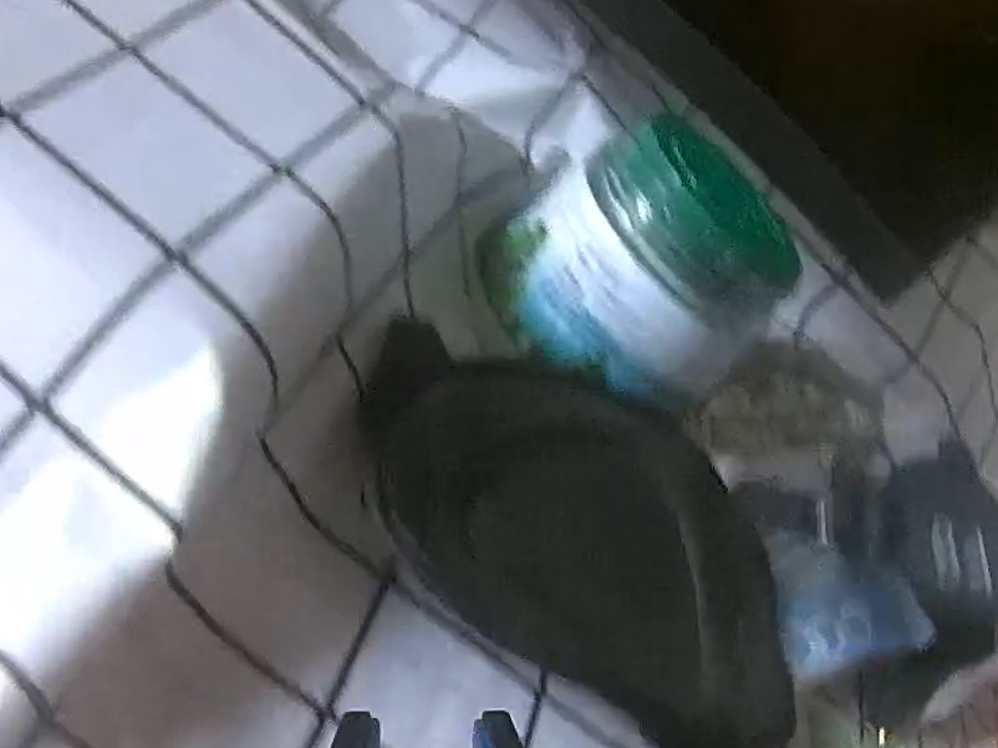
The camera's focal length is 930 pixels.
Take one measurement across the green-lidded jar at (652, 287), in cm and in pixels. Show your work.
Actual span ~ 7.5 cm
Endpoints: (563, 174), (722, 377)
Apparent span = sqrt((722 - 563)**2 + (377 - 174)**2) = 258 px
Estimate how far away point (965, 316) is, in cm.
37.4
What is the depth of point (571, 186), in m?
0.254
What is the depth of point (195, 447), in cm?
16.6
